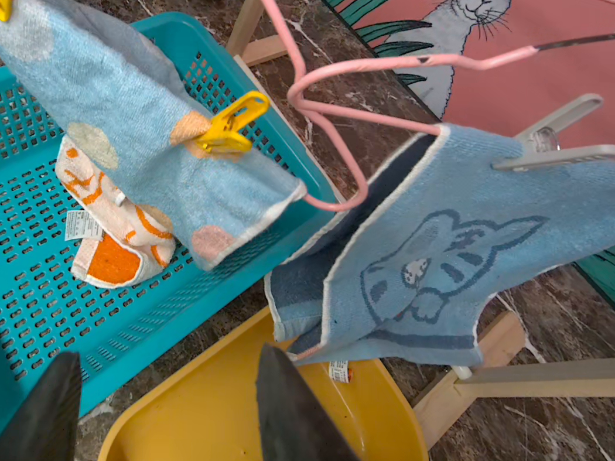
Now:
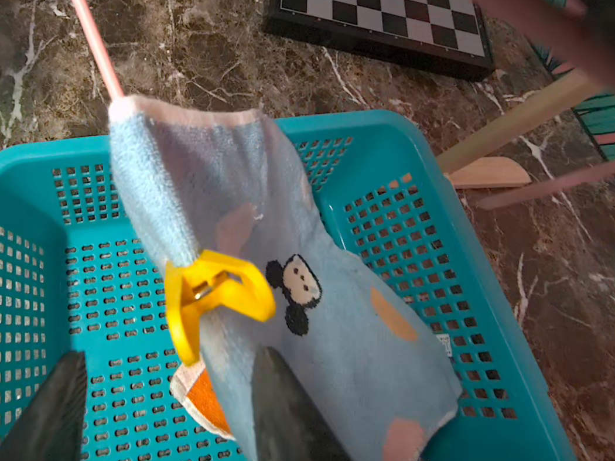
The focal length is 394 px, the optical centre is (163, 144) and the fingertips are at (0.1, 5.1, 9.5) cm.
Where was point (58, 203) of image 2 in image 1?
out of view
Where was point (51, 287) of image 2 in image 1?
out of view
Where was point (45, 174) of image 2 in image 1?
out of view
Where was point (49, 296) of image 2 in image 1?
out of view
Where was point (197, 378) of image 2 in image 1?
[93, 256]
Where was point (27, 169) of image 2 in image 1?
out of view
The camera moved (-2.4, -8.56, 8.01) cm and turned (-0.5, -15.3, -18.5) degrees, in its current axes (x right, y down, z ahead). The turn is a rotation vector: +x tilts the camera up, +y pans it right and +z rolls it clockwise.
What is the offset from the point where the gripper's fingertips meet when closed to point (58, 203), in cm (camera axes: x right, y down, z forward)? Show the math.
Match in image 1: out of view, so can't triangulate
Estimated depth ~ 32.3 cm
Right of the camera ~ -8.6 cm
Down from the camera ~ 4.5 cm
Offset = (right, down, depth) - fingertips = (-8.6, 4.5, 32.3) - (0.1, 5.1, 9.5) = (-8.7, -0.6, 22.8) cm
Would the fingertips close on that exact spot? no
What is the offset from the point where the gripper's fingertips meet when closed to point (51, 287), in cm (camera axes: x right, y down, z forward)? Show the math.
Match in image 1: out of view, so can't triangulate
Estimated depth ~ 32.2 cm
Right of the camera ~ -9.1 cm
Down from the camera ~ 10.9 cm
Offset = (right, down, depth) - fingertips = (-9.1, 10.9, 32.2) - (0.1, 5.1, 9.5) = (-9.2, 5.8, 22.7) cm
Would the fingertips close on that exact spot? no
